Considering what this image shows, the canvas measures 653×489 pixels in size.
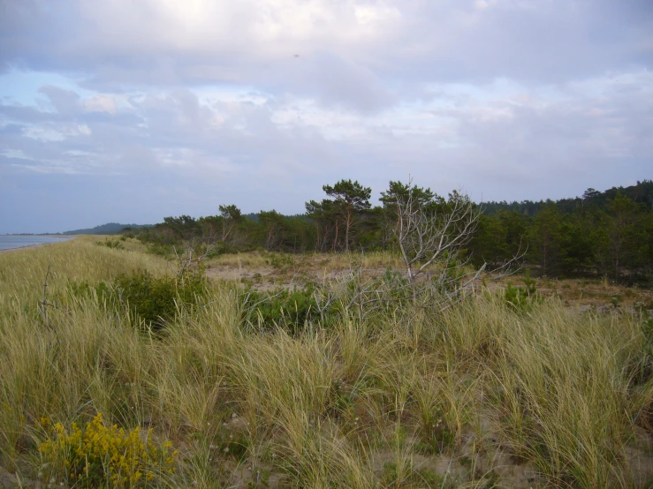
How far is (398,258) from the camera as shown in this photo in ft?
45.4

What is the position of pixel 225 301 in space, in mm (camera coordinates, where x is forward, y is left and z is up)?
(4684, 1163, -658)

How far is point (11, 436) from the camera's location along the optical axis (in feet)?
7.79

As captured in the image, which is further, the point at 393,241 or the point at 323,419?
the point at 393,241

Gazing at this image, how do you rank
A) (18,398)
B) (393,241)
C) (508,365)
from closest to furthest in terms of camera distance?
(18,398)
(508,365)
(393,241)

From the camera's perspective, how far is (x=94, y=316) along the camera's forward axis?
396 centimetres

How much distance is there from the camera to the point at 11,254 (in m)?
14.8

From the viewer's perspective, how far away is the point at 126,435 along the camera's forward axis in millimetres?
2410

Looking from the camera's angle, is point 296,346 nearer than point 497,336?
Yes

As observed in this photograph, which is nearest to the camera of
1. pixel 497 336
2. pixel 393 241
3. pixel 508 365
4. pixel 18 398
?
pixel 18 398

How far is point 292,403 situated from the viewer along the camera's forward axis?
2732 millimetres

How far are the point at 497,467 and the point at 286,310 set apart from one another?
3.23 meters

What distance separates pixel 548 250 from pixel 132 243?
108 feet

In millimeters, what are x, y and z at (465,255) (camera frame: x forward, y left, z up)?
(19578, -6694, -533)

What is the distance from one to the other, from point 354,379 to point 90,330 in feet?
8.05

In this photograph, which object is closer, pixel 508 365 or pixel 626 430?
pixel 626 430

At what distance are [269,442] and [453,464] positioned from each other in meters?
1.08

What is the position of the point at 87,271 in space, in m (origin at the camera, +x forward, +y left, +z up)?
(9.51, 5.59, -0.63)

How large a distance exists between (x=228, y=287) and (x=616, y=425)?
527 centimetres

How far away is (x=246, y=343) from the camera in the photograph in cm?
363

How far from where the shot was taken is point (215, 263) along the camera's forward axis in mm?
19047

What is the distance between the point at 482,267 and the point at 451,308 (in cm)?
66

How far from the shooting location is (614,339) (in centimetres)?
363
